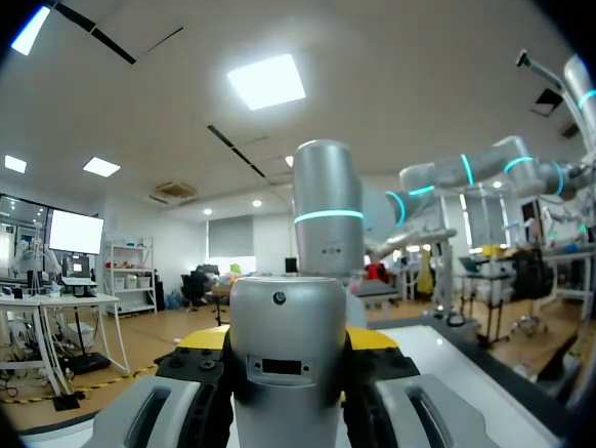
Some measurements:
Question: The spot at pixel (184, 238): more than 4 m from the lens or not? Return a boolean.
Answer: true

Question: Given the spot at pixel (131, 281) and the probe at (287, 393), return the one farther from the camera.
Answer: spot at pixel (131, 281)

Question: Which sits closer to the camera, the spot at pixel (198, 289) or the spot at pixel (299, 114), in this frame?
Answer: spot at pixel (299, 114)

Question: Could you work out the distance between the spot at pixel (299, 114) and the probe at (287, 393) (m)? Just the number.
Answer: 2.60

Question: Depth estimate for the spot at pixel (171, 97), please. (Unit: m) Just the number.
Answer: 1.66

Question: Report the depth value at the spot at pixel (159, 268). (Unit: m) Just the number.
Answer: 4.39

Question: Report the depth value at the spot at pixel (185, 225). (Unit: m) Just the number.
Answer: 5.38

